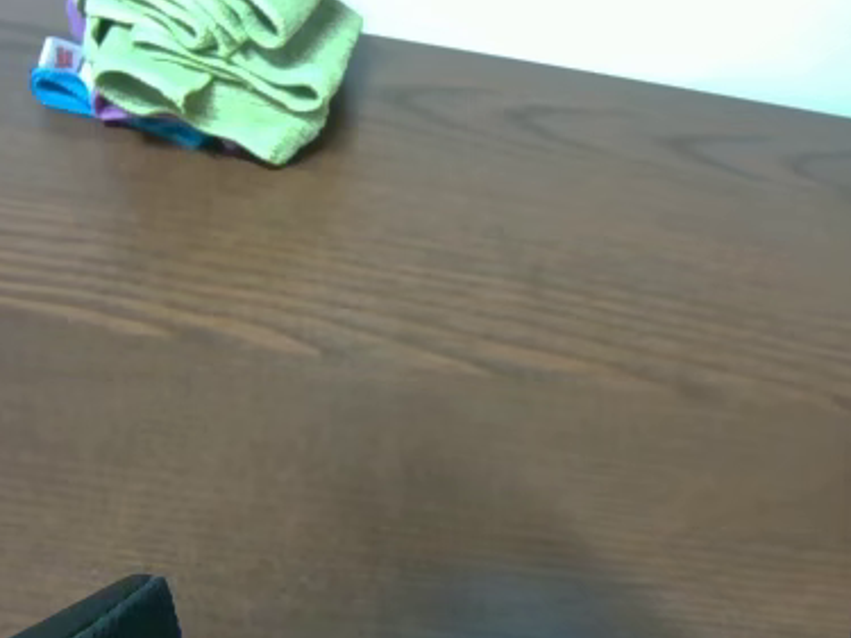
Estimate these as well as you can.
What's the left-right separation from the fingertips to the green cloth @ (x=223, y=32)? Measure in millimeters. Digits only. Count right as positive. Answer: -142
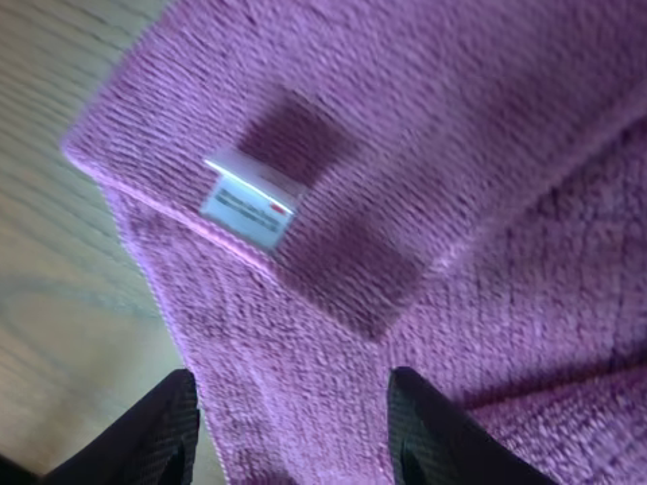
What's the left-right separation from the fingertips to the white tag @ (x=254, y=200)? Measure in millimeters. Digits only. Positive means right. Answer: -8
